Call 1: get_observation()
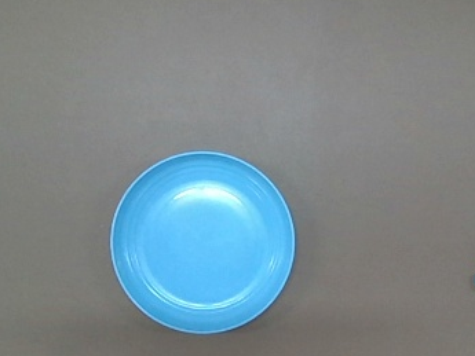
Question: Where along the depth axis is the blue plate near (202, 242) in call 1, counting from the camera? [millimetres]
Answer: 594 mm

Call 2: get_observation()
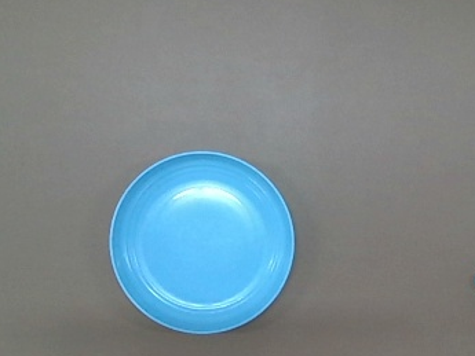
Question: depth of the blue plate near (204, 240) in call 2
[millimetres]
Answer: 592 mm

